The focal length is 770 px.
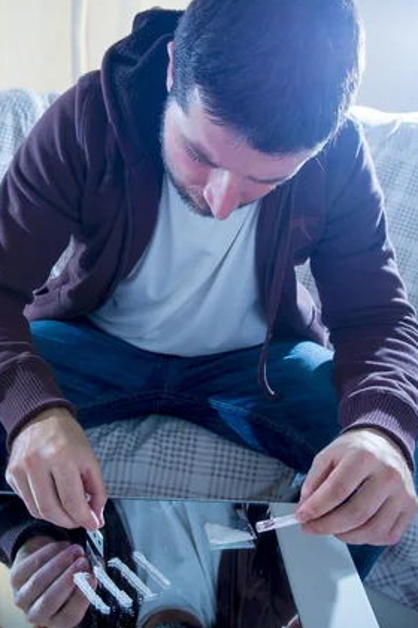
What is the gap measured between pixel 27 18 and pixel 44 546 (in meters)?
1.54

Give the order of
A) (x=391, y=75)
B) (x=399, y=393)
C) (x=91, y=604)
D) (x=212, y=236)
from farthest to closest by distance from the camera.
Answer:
1. (x=391, y=75)
2. (x=212, y=236)
3. (x=399, y=393)
4. (x=91, y=604)

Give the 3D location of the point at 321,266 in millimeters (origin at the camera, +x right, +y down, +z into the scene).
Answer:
(173, -74, 1185)

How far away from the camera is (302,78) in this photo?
2.64 feet

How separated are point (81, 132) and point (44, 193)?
102 millimetres

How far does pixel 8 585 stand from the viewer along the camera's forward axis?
0.77 metres

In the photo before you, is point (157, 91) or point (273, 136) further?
point (157, 91)

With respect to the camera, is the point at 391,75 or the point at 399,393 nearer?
the point at 399,393

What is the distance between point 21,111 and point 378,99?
1.02m

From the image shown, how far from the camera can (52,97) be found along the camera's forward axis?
1.64 m

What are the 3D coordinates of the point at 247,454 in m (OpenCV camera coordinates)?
(0.06, 0.21, 1.14)

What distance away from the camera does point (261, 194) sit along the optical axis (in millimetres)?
937

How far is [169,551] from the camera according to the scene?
2.73 feet

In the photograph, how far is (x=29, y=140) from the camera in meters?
1.10

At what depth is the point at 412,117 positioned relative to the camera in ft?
5.54

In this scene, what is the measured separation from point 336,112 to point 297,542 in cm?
48

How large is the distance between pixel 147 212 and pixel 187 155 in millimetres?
186

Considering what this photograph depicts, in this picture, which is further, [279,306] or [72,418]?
[279,306]

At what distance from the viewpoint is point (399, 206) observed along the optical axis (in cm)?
160

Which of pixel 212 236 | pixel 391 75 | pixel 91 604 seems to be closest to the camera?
pixel 91 604

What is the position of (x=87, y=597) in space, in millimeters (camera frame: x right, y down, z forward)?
(-118, 275, 749)

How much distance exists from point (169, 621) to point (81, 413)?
17.8 inches

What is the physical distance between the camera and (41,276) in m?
1.04
